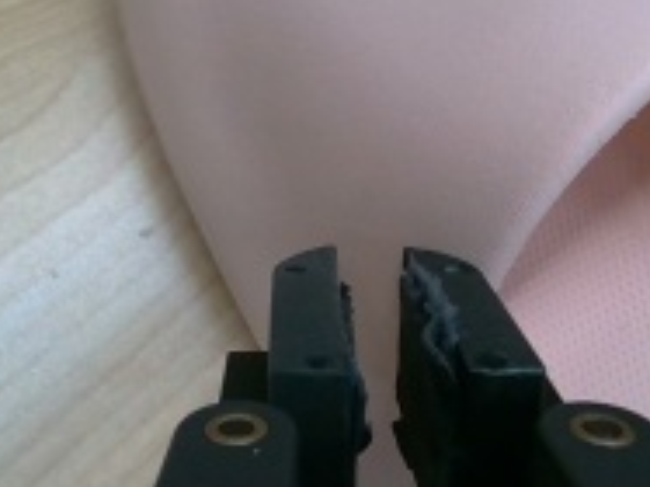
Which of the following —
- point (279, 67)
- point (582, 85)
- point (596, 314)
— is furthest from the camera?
point (596, 314)

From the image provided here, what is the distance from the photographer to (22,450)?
12.7 centimetres

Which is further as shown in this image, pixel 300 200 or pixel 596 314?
pixel 596 314

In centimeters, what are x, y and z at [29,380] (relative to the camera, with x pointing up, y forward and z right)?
(-2.5, 13.1, -5.3)

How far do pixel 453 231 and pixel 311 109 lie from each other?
0.094 ft

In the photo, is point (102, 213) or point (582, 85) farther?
point (102, 213)

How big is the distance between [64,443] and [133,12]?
0.083 meters

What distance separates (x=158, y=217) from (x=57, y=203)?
1.9 cm

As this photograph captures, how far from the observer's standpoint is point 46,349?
13.4 cm

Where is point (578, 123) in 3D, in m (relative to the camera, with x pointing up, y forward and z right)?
(0.014, 0.091, 0.030)

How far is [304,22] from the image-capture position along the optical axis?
11.2 centimetres

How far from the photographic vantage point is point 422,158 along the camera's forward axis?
0.323ft

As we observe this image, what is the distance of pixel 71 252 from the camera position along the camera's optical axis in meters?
0.142

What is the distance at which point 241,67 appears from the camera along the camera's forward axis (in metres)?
0.119

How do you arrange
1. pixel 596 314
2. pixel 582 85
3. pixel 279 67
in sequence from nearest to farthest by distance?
pixel 582 85
pixel 279 67
pixel 596 314

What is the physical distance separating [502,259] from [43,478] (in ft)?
0.285

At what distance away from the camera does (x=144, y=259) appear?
0.146m

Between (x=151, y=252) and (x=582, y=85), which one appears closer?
(x=582, y=85)

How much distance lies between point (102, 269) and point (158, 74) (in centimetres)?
3.8

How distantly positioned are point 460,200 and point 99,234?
78mm

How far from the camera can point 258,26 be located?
0.383 ft

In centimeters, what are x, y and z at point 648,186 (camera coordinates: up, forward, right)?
(1.2, 16.5, 6.9)

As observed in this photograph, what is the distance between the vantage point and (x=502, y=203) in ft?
0.302
